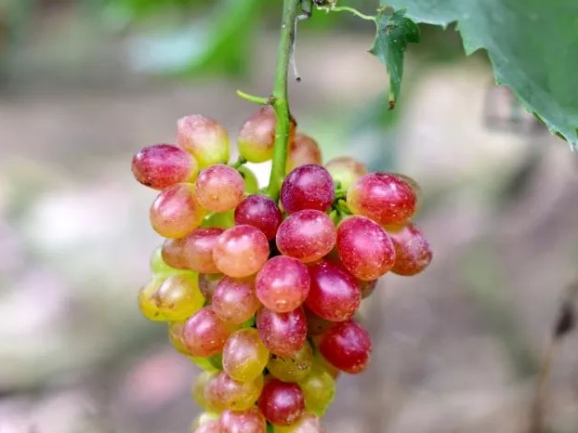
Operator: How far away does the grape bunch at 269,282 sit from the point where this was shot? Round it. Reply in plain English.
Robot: That's 38 centimetres.
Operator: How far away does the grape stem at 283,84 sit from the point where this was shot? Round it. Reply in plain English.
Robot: That's 38 centimetres.
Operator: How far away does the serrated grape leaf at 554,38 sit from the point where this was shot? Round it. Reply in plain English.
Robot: That's 49 centimetres.
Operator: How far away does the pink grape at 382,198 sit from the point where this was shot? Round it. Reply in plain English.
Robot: That's 40 centimetres.
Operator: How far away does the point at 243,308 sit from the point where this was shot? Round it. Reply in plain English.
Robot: That's 40 centimetres.
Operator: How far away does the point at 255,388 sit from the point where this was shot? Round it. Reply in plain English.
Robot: That's 41 centimetres.
